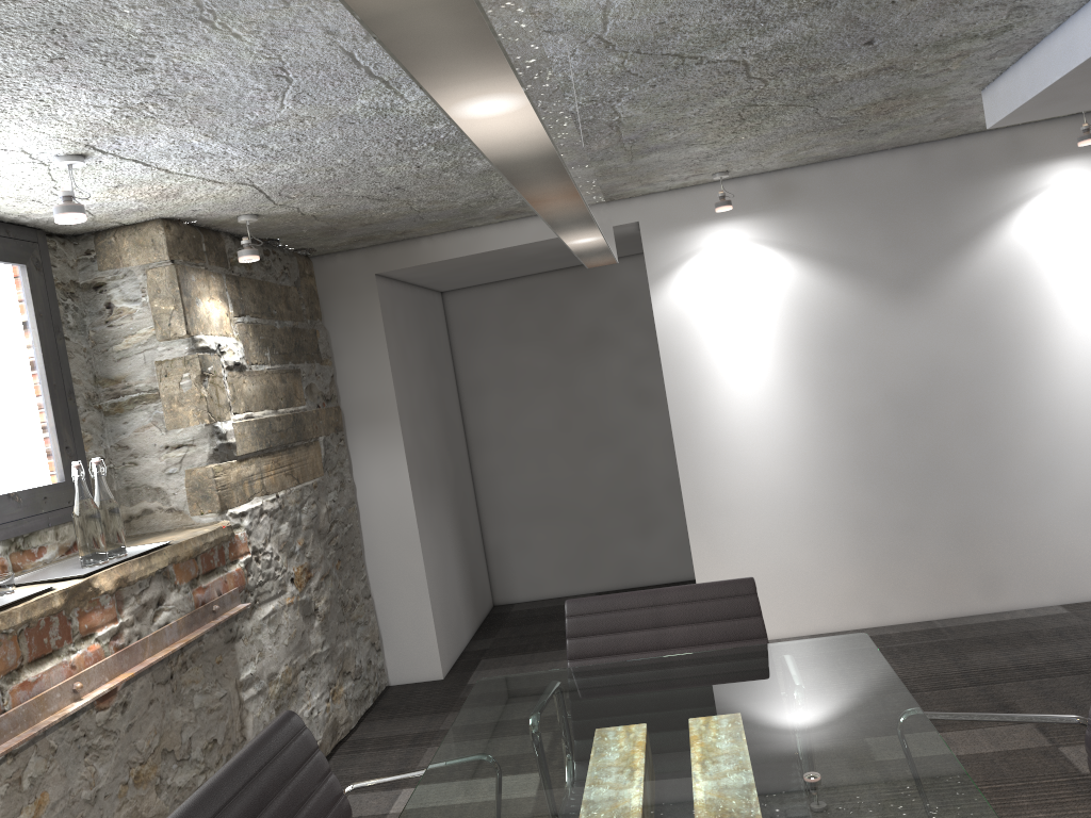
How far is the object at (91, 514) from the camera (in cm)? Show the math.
Endpoints: (77, 460), (95, 567)
Actual size ≈ 30.9 cm
Apparent size = √((95 − 77)² + (567 − 460)²) = 109 px
Focal length ≈ 940 px
Distance = focal length × actual size / apparent size = 940 × 30.9 / 109 = 266.5 cm
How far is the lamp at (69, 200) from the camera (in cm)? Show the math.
Endpoints: (69, 153), (70, 225)
Actual size ≈ 18.2 cm
Apparent size = √((70 − 69)² + (225 − 153)²) = 72 px
Distance = focal length × actual size / apparent size = 940 × 18.2 / 72 = 237.6 cm
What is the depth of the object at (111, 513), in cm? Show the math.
Endpoints: (95, 456), (119, 556)
Actual size ≈ 29.9 cm
Apparent size = √((119 − 95)² + (556 − 456)²) = 103 px
Distance = focal length × actual size / apparent size = 940 × 29.9 / 103 = 272.9 cm
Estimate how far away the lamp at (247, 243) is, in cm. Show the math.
Endpoints: (248, 213), (248, 263)
Actual size ≈ 18.2 cm
Apparent size = 263 − 213 = 50 px
Distance = focal length × actual size / apparent size = 940 × 18.2 / 50 = 342.2 cm
